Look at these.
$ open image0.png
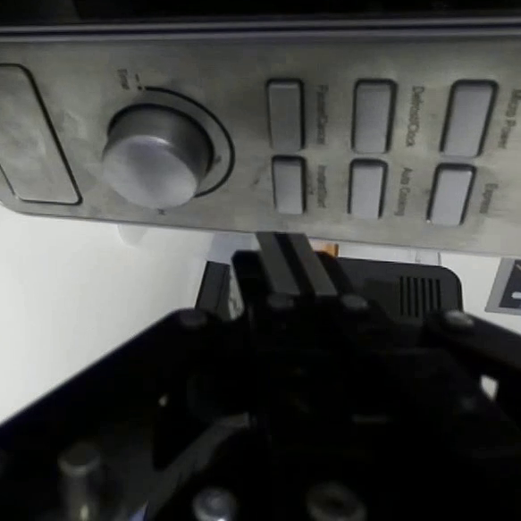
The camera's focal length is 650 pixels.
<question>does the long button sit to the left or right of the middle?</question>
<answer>Right.</answer>
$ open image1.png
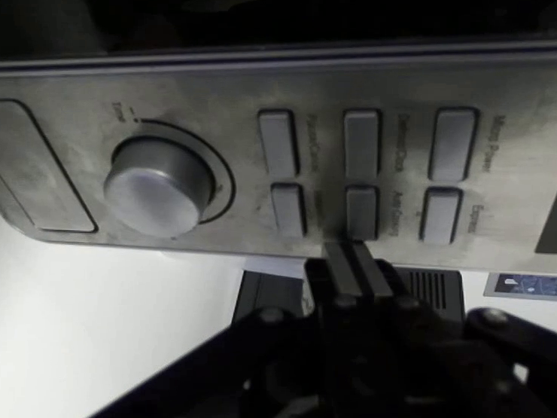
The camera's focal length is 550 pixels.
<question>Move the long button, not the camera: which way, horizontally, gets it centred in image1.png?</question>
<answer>Left.</answer>
